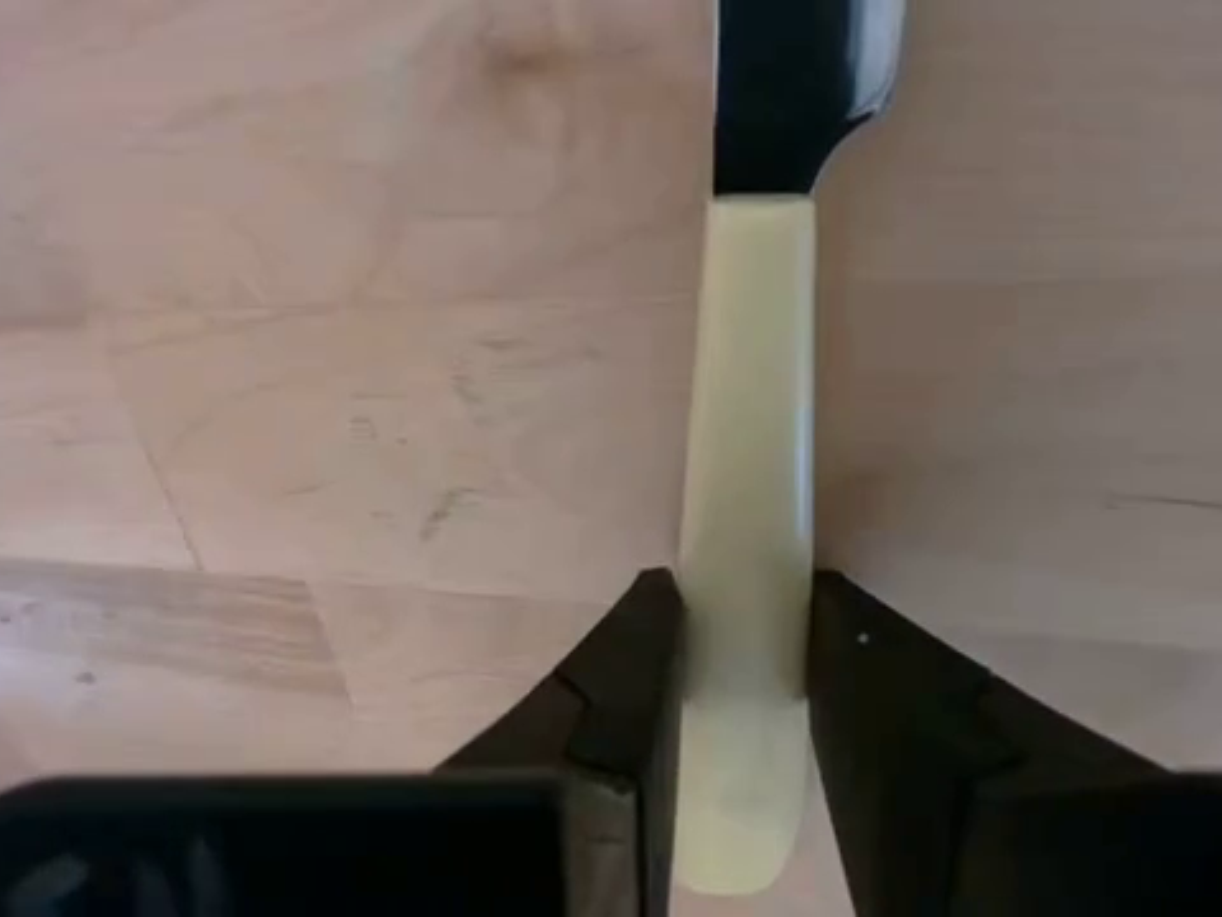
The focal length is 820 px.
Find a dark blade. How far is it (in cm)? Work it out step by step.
Pixel: (808, 49)
Edges: (716, 98), (887, 98)
Span in pixels = 887 - 716 = 171 px
True span ≈ 1.6 cm
Depth = focal length * true span / span in pixels = 820 * 1.6 / 171 = 7.7 cm
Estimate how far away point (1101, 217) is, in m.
0.078
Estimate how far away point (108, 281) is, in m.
0.117
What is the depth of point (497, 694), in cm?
13.8
